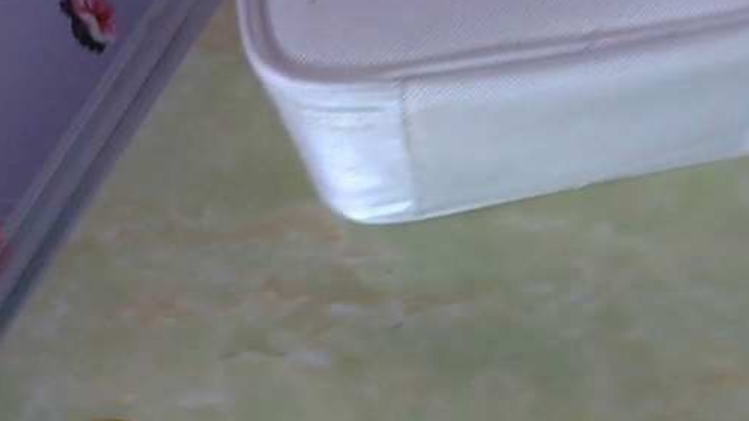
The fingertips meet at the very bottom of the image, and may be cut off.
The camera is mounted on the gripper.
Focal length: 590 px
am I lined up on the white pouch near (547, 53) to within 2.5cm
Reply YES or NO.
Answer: NO.
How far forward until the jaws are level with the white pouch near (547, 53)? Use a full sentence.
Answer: Along the tool axis, the white pouch near (547, 53) sits beyond the tool tip by 13.6cm.
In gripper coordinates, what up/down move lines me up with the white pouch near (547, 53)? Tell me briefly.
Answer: You'd move 2.8cm up.
